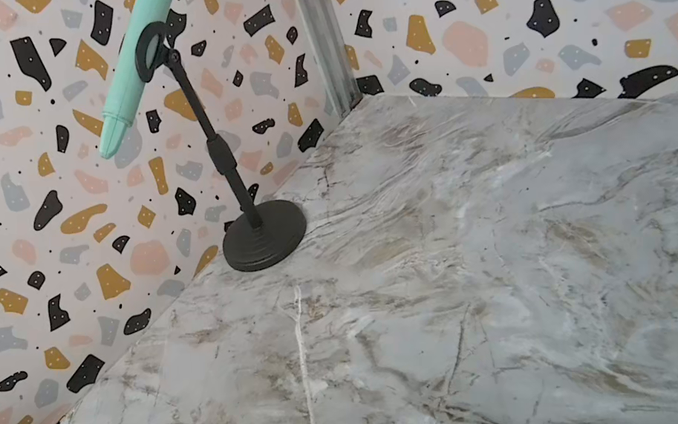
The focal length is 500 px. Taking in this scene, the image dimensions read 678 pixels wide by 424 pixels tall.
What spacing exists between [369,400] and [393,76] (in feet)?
1.682

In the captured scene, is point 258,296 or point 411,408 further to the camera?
point 258,296

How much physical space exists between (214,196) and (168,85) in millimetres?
164

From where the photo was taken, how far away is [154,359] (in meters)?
0.559

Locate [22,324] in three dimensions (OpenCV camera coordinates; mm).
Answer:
(-394, 130, 542)

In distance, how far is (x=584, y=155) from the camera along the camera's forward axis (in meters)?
0.596

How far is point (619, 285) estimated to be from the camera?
473 millimetres

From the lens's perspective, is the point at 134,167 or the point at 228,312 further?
the point at 134,167

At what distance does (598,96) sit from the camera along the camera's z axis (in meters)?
0.684

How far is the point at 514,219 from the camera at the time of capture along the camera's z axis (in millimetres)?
559

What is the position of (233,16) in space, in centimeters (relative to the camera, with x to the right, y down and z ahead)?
(-15.2, -25.4, 71.8)

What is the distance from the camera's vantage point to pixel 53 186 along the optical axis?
55.6 cm

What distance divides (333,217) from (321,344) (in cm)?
18.8

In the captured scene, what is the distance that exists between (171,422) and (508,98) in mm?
542

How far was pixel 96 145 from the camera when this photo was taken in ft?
1.940

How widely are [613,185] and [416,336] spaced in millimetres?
224

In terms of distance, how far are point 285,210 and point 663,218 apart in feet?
1.202

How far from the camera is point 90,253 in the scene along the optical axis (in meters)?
0.602

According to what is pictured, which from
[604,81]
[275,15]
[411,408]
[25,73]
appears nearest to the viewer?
[411,408]

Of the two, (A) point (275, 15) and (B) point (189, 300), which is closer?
(B) point (189, 300)

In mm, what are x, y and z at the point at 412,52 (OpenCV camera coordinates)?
(88, -203, 783)

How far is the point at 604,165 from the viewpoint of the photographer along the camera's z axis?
0.576m

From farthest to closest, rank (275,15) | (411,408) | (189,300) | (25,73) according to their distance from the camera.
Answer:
1. (275,15)
2. (189,300)
3. (25,73)
4. (411,408)
